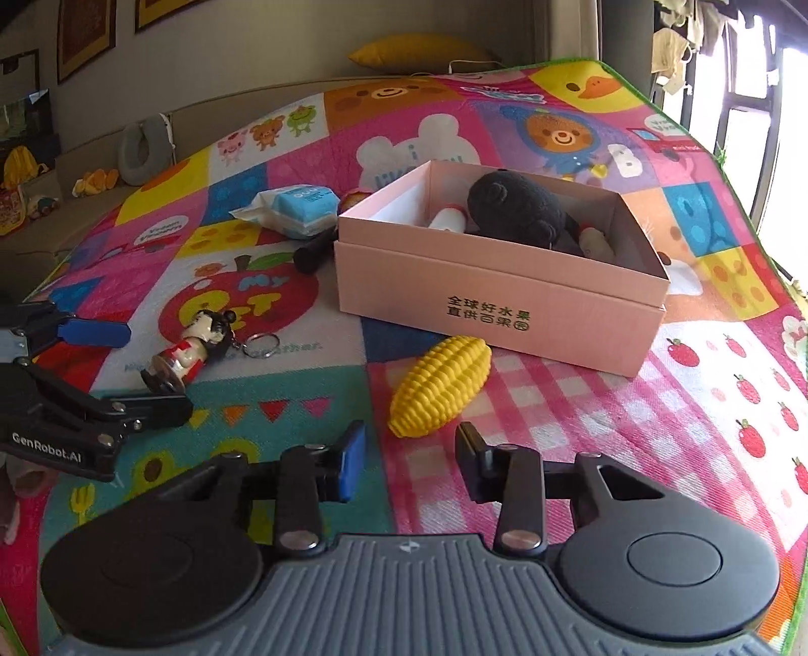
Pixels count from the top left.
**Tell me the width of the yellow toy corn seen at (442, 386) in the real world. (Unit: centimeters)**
3.0

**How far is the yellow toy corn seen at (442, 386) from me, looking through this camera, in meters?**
0.161

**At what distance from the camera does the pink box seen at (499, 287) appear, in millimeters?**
199

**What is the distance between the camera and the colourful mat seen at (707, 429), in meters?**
0.166

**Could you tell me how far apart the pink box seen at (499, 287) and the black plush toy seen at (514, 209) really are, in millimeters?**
119

